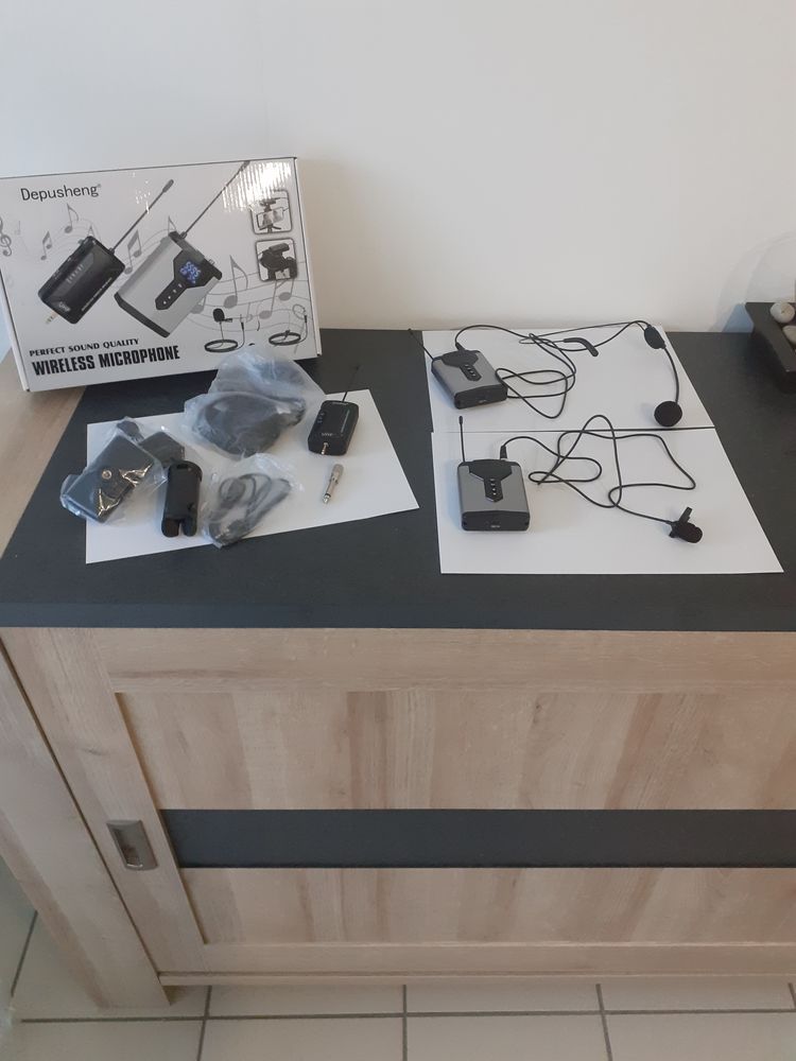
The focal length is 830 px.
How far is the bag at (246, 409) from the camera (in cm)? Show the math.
Endpoints: (205, 445), (294, 362)
Actual span ≈ 12.9 cm
Span in the image = sqrt((294 - 205)^2 + (445 - 362)^2) = 122 px
Depth = focal length * actual span / span in the image = 830 * 12.9 / 122 = 87.8 cm
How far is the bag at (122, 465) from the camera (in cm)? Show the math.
Endpoints: (68, 511), (165, 432)
Actual span ≈ 12.2 cm
Span in the image = sqrt((165 - 68)^2 + (511 - 432)^2) = 125 px
Depth = focal length * actual span / span in the image = 830 * 12.2 / 125 = 81.0 cm
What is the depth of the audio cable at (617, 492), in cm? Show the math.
Endpoints: (502, 453), (702, 531)
Actual span ≈ 20.9 cm
Span in the image = sqrt((702 - 502)^2 + (531 - 453)^2) = 215 px
Depth = focal length * actual span / span in the image = 830 * 20.9 / 215 = 80.7 cm
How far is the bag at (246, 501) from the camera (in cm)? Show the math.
Endpoints: (278, 464), (204, 538)
Actual span ≈ 9.9 cm
Span in the image = sqrt((278 - 204)^2 + (538 - 464)^2) = 105 px
Depth = focal length * actual span / span in the image = 830 * 9.9 / 105 = 78.3 cm
